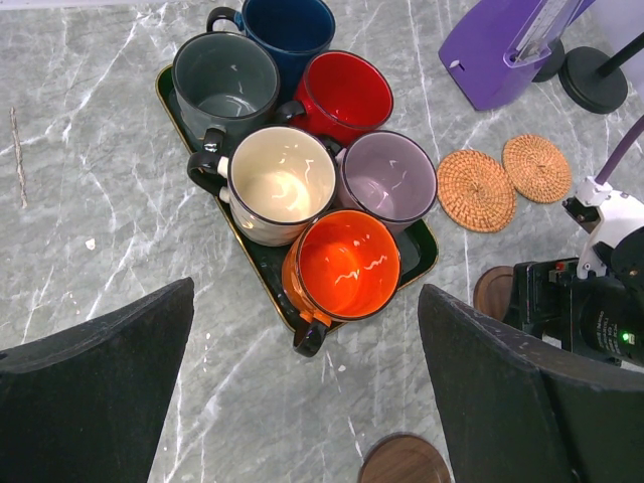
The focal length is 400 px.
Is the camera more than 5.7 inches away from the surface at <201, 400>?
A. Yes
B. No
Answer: A. Yes
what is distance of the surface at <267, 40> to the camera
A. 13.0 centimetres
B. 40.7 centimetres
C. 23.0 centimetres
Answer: B. 40.7 centimetres
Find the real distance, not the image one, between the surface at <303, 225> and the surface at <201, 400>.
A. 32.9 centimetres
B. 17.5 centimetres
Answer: B. 17.5 centimetres
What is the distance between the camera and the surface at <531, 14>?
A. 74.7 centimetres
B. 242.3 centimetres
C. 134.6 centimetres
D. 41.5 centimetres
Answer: D. 41.5 centimetres
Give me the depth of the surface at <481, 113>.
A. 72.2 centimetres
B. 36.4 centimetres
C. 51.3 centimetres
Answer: C. 51.3 centimetres
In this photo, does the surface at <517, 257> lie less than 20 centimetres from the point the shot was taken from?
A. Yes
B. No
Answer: B. No
